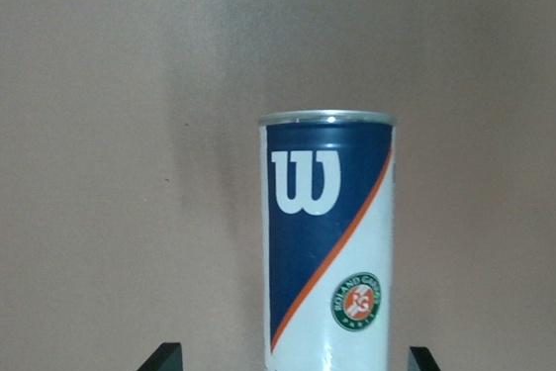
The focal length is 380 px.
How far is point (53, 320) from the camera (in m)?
0.25
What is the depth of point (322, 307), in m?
0.19
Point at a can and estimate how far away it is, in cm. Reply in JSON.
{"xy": [326, 158], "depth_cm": 17.9}
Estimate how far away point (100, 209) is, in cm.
24.4
